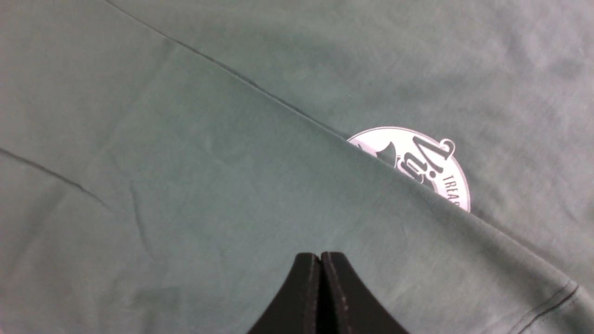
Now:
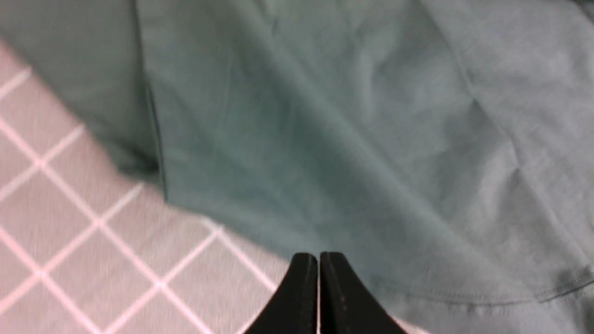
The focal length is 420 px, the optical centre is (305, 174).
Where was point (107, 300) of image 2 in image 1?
out of view
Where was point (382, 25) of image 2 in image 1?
[302, 66]
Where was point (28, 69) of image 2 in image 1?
out of view
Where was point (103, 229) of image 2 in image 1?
out of view
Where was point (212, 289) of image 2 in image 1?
out of view
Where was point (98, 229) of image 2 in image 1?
out of view
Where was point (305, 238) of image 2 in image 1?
hidden
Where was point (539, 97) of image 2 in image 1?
[479, 94]
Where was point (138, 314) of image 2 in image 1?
out of view
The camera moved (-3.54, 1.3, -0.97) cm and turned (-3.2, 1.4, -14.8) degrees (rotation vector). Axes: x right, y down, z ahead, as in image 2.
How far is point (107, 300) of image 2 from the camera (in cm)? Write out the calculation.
Same point in image 1: out of view, so can't triangulate
Estimated depth ≈ 21.9 cm
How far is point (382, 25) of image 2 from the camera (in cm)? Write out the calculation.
Same point in image 1: (302, 66)
Lens distortion: small
Without the rotation = (302, 66) rotated by (3.2, -1.4, 14.8) degrees = (323, 42)
Shift in x = 323 − 382 = -59 px
Pixels from centre = 323 − 305 = 18 px
Depth = (focal length × move right − pixels from centre × move ahead) ÷ shift = (420 × (-3.54) − 18 × (-0.97)) ÷ (-59) = (-1486.8 − (-17.46)) ÷ (-59) = -1469.34 ÷ (-59) = 24.9 cm
